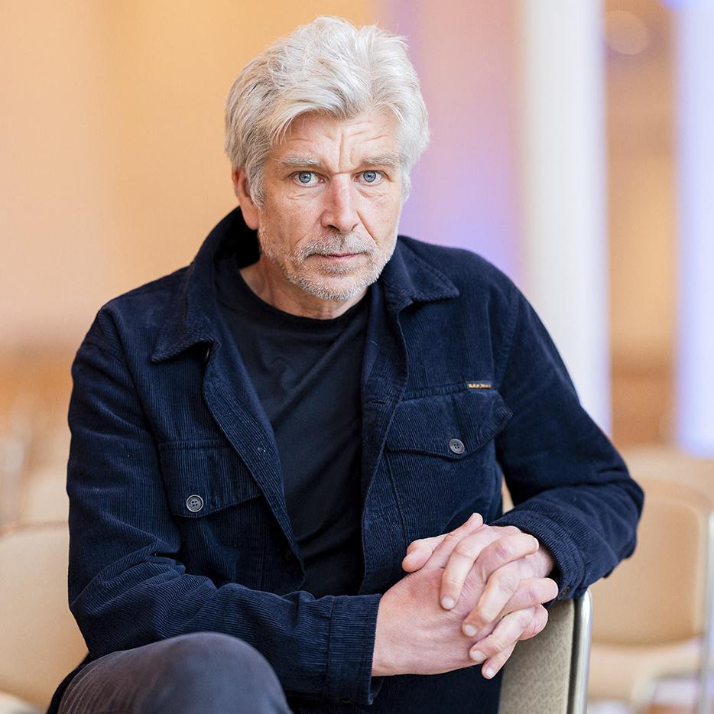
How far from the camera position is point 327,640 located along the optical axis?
1.25 meters

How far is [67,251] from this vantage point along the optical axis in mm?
5859

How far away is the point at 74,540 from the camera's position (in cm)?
139

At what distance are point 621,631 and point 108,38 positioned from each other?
4924 mm

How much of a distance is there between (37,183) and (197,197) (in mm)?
1067

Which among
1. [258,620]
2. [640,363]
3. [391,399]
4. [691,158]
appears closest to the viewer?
[258,620]

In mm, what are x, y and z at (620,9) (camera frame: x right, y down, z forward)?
(1897, -2503, 7258)

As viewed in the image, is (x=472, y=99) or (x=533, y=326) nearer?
(x=533, y=326)

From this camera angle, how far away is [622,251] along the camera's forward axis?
8430 mm

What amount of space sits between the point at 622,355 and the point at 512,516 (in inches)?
307

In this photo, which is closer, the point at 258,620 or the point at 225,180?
the point at 258,620

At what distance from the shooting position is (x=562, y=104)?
328 centimetres

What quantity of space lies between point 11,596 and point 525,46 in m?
2.50

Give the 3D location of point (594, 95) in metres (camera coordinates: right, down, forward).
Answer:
(1.00, -1.11, 4.27)

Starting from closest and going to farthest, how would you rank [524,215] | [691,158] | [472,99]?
[524,215] < [472,99] < [691,158]

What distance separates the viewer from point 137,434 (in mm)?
1452

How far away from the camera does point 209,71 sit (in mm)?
5371

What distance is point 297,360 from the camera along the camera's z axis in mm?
1592

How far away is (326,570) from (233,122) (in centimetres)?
69

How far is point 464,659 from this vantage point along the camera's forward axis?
1283mm

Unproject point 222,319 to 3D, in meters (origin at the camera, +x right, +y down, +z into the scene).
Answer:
(-0.21, -0.06, 1.57)

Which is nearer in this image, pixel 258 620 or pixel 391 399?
pixel 258 620

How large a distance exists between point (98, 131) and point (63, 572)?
15.1ft
